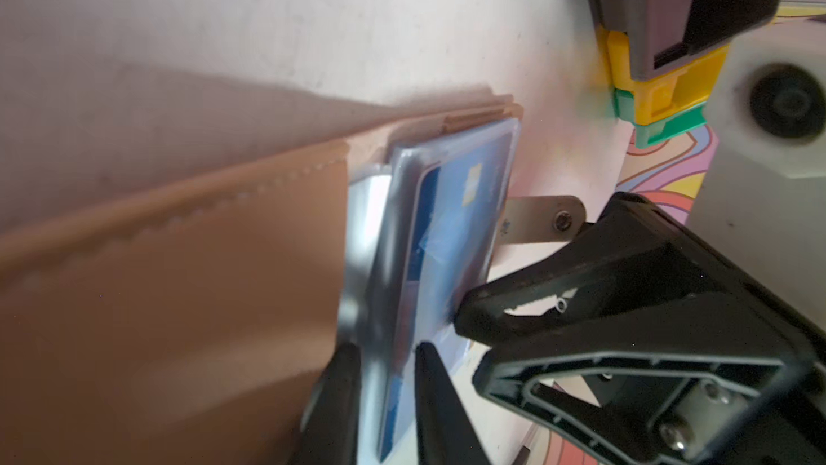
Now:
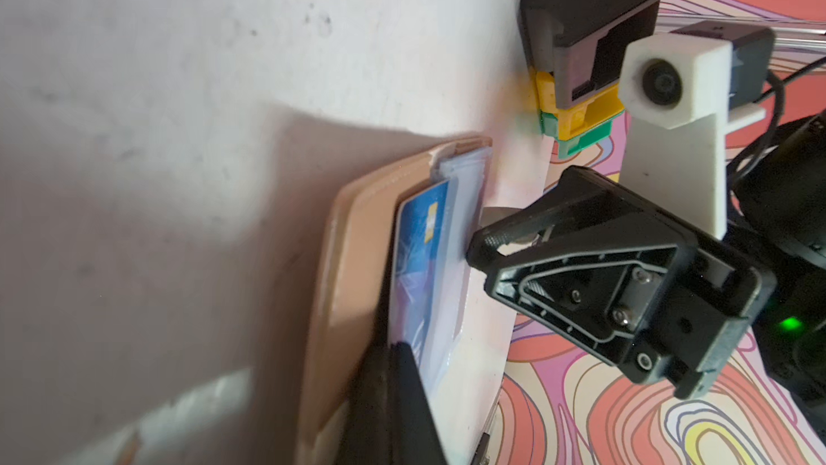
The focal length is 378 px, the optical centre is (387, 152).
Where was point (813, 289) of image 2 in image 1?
out of view
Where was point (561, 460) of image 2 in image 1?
out of view
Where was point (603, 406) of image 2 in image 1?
hidden
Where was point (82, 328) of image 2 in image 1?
out of view
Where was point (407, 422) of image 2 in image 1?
on the gripper
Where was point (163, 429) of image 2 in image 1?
out of view
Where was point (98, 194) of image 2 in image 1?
out of view
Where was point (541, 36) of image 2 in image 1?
out of view
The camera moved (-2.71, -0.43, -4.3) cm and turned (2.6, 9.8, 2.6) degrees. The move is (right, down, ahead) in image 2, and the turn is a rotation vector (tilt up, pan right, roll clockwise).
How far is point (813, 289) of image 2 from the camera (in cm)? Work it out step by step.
Match in image 1: out of view, so can't triangulate
Depth ≈ 20.7 cm
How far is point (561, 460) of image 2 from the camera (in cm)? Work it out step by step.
Match in image 1: out of view, so can't triangulate
Depth ≈ 70.8 cm
